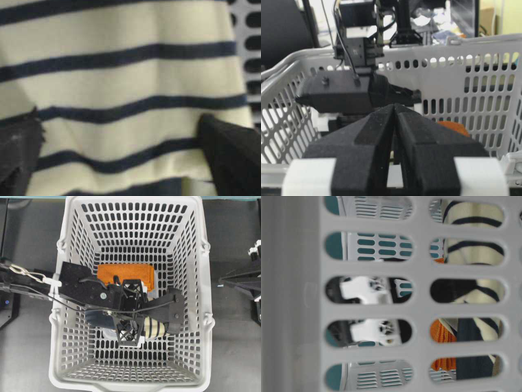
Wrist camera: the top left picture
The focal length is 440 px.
**Question:** Give the depth of the slipper at pixel <95, 84> relative to the camera. In centimeters, please.
**Answer:** 15.3

**Question:** what depth is point <9, 98> at
In centimeters, please.
**Answer:** 17.3

**Question:** how far the slipper at pixel <95, 84> from point <44, 18>
In centimeters, please.
**Answer:** 2.8

**Question:** Quick one: depth of point <163, 90> in centimeters?
**Answer:** 15.6

